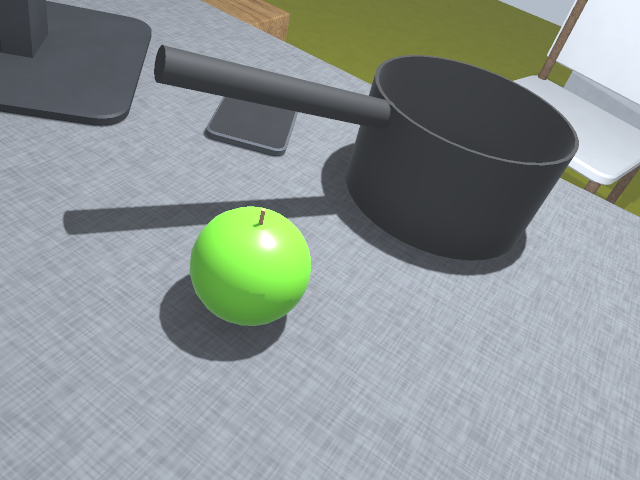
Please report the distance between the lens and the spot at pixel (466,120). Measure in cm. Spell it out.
Fifty-four centimetres
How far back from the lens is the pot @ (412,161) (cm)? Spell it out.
Forty-one centimetres
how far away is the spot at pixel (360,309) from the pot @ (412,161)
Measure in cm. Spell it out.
Twelve centimetres
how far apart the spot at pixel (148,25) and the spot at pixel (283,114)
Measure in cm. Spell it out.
Twenty centimetres
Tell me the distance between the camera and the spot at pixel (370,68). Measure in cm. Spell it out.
Two hundred seventy-one centimetres
